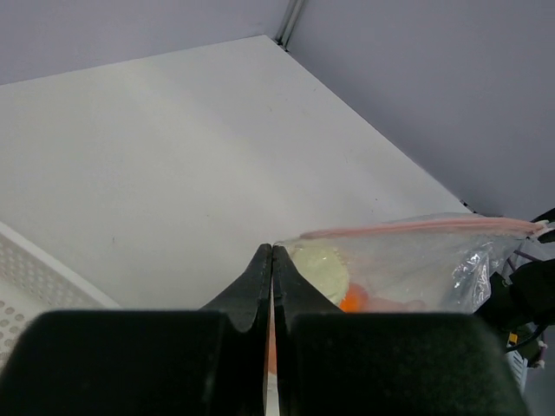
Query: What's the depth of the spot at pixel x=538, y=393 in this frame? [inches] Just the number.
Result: 20.9
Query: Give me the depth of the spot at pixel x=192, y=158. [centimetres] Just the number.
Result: 54.8
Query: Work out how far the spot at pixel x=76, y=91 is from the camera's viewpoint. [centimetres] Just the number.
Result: 53.6
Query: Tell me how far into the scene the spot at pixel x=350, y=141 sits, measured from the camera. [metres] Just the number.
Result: 0.746
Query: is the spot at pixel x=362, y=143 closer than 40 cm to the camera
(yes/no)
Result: no
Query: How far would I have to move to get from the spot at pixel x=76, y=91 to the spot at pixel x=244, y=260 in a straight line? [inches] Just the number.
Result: 15.1
